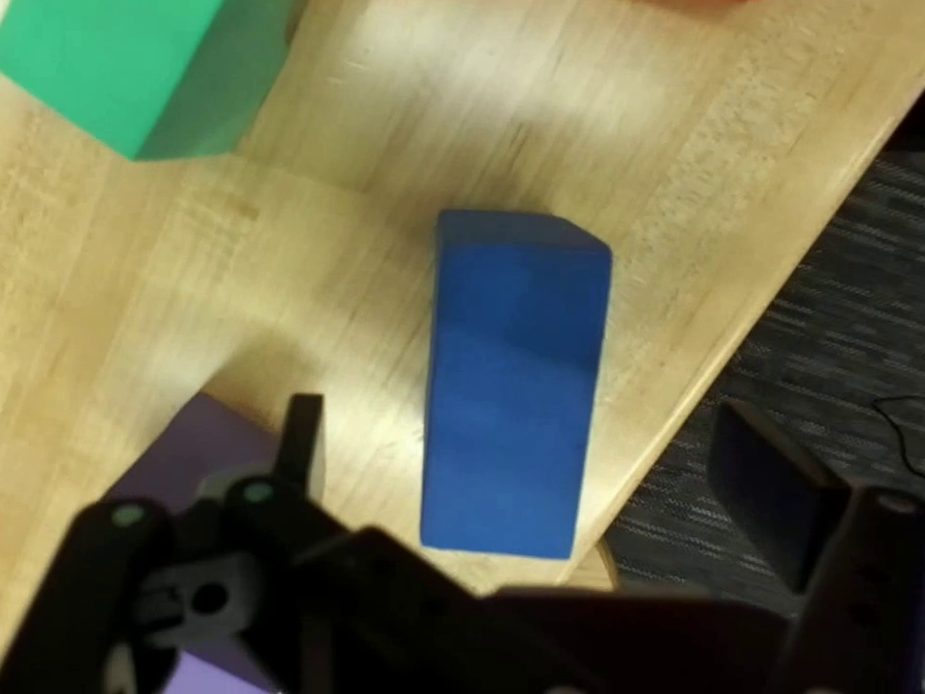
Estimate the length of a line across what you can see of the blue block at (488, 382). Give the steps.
Actual size: about 3.7 cm
Endpoints: (429, 379), (595, 390)
Size in the image = sqrt((595 - 429)^2 + (390 - 379)^2) = 166 px
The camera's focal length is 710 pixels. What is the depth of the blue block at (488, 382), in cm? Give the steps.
Distance = focal length * actual size / size in the image = 710 * 3.7 / 166 = 15.8 cm
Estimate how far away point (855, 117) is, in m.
0.209
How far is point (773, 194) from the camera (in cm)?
21.6
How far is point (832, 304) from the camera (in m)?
1.234
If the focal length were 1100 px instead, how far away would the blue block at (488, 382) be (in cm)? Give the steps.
Distance = focal length * actual size / size in the image = 1100 * 3.7 / 166 = 24.5 cm
